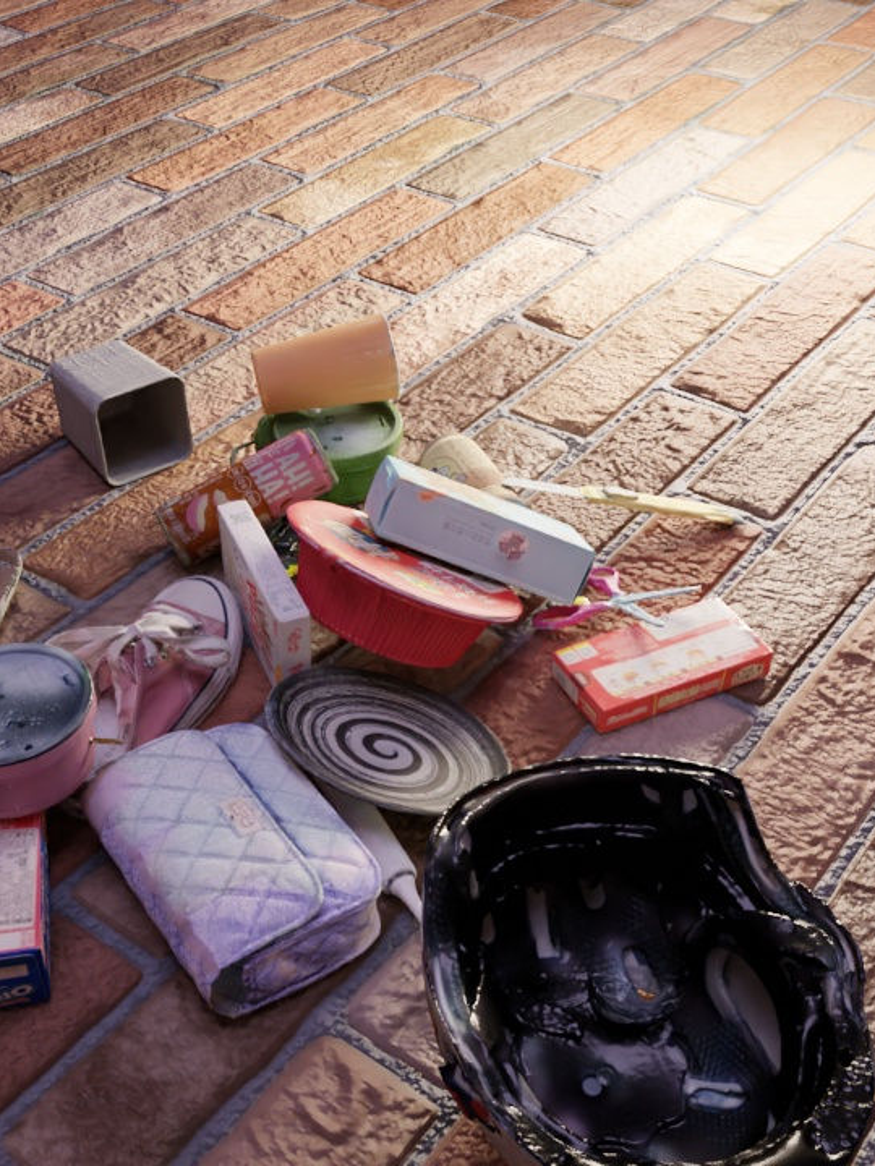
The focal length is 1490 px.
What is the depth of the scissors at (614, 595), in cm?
117.6
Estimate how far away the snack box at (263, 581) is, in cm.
114.5
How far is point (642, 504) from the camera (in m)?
1.25
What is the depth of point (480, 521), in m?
1.14
